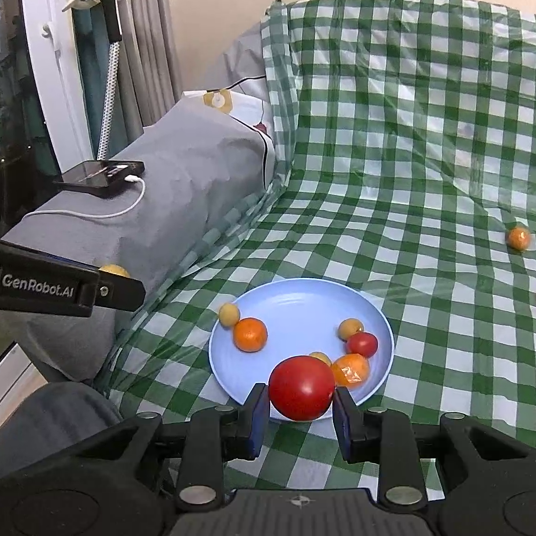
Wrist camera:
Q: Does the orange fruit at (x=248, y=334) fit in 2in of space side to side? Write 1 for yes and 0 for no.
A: 1
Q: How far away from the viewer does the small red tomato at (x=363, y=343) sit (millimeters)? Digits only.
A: 366
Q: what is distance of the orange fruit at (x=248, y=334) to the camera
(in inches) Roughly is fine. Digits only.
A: 15
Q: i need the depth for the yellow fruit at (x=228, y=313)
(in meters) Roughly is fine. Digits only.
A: 0.38
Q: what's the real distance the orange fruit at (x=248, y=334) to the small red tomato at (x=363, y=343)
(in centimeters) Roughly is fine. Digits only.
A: 12
